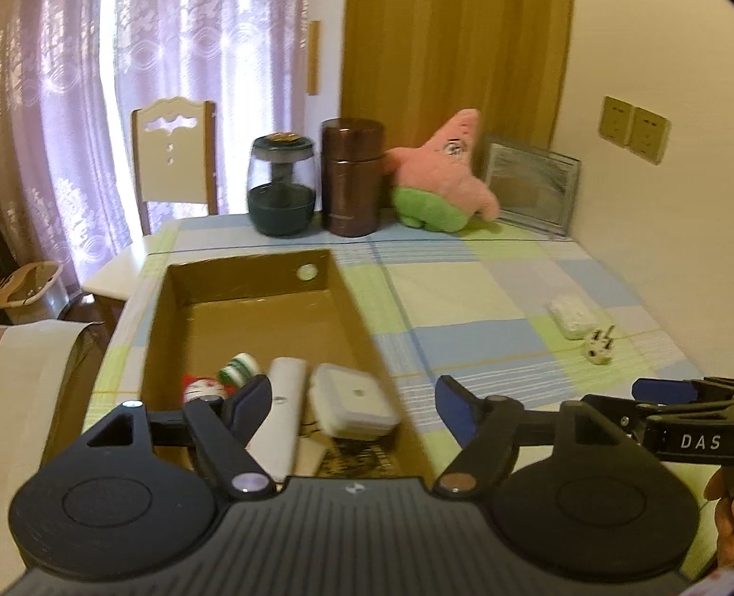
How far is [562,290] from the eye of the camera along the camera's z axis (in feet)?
1.735

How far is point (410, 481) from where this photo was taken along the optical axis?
62 mm

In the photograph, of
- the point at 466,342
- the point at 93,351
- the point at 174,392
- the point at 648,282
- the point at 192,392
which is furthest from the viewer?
the point at 93,351

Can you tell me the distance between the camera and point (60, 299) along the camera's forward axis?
1.254 metres

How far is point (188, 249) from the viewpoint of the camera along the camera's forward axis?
0.532 meters

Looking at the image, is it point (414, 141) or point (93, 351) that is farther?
point (93, 351)

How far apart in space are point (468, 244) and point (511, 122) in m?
0.310

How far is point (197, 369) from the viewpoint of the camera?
34.6 centimetres

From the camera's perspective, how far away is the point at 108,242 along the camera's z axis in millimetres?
1340

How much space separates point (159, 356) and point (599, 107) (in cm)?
84.6

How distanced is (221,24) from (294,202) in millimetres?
1094

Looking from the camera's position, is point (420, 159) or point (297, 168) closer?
point (297, 168)

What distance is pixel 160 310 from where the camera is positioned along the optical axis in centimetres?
33.5

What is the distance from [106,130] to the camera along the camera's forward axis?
104.3cm

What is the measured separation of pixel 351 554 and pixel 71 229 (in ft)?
6.108

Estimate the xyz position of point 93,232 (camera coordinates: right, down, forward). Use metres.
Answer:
(-1.277, -0.309, 1.276)

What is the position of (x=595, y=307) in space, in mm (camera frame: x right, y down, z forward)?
(380, 16, 500)

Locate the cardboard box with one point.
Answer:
[355, 298]
